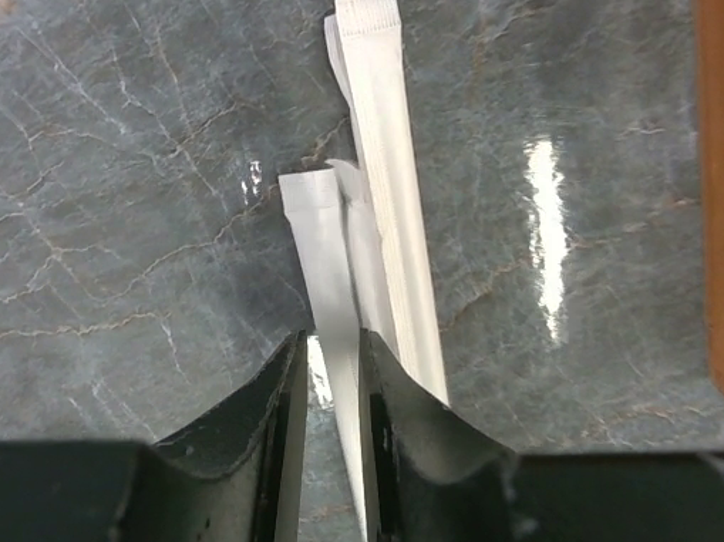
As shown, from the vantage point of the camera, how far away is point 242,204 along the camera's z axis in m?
0.14

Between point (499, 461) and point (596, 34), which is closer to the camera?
point (499, 461)

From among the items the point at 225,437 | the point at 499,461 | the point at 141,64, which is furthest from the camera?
the point at 141,64

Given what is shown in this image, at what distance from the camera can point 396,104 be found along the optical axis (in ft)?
0.43

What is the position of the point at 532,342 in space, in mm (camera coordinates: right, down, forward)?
(49, 20, 161)

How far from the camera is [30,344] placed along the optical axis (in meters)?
0.16

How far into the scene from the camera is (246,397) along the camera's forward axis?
0.318 feet

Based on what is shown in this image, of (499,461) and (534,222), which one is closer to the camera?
(499,461)

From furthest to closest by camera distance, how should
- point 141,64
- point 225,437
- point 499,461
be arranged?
1. point 141,64
2. point 225,437
3. point 499,461

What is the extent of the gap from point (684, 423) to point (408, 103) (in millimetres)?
129

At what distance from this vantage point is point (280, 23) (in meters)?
0.13

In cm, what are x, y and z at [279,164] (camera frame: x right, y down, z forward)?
(-2.1, -2.7, 14.0)

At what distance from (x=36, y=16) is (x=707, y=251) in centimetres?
17.8

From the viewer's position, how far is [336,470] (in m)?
0.17

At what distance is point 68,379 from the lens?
0.526 ft

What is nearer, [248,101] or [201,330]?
[248,101]

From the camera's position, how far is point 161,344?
0.16m

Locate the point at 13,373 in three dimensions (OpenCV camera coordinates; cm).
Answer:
(-10.3, 3.0, 15.9)

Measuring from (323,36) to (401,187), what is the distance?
0.04 m

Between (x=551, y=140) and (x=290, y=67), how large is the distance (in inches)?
2.60

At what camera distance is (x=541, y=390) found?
16.7 cm

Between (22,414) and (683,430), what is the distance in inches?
8.01
